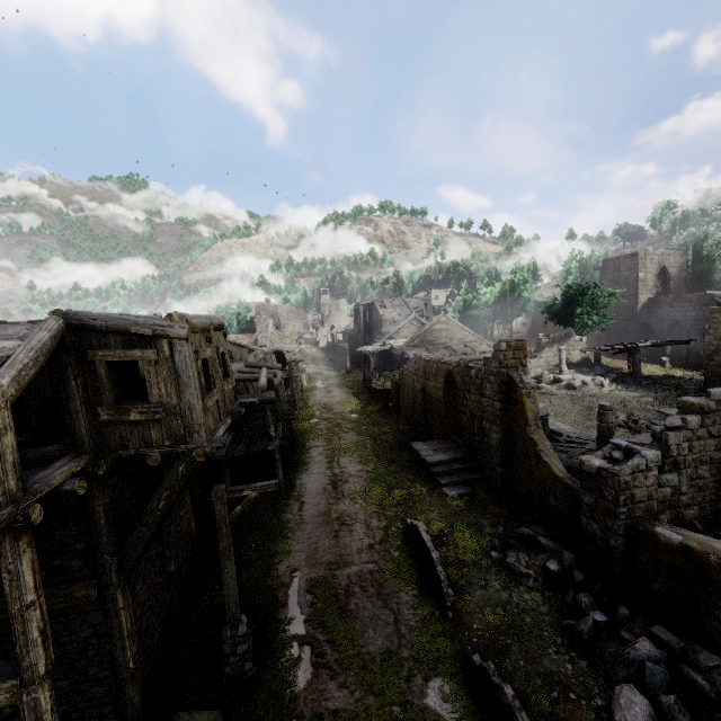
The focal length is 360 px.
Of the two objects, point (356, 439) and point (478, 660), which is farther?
point (356, 439)

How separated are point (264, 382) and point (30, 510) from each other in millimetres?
12323

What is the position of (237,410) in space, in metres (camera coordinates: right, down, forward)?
(-3.86, 1.57, 11.28)

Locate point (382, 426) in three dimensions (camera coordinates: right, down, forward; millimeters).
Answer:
(1623, 4870, 26641)

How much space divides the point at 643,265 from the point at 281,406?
36939 mm

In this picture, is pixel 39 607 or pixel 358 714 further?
pixel 358 714

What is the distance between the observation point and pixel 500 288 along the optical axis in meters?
44.5

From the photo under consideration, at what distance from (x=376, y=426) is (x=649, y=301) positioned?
99.3 ft

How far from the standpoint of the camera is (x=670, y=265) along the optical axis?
35750 mm

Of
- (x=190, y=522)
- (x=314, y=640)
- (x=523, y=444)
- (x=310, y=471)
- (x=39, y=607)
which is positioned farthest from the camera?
(x=310, y=471)

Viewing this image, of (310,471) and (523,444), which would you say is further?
(310,471)

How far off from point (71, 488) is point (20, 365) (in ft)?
7.59

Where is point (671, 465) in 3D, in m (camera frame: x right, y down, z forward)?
(9.26, 3.13, 10.72)

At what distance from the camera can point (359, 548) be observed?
12938 millimetres

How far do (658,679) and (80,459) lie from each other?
13.2 meters

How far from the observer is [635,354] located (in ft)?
88.4

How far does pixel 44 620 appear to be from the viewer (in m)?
5.87

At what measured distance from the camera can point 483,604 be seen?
1058cm

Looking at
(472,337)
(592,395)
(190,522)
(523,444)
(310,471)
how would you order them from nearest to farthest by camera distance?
(190,522) → (523,444) → (310,471) → (592,395) → (472,337)

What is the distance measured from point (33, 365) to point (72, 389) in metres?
1.30

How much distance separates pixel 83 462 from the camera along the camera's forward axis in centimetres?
718

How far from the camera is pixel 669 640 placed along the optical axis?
8.48 meters

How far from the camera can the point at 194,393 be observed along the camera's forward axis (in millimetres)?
8062
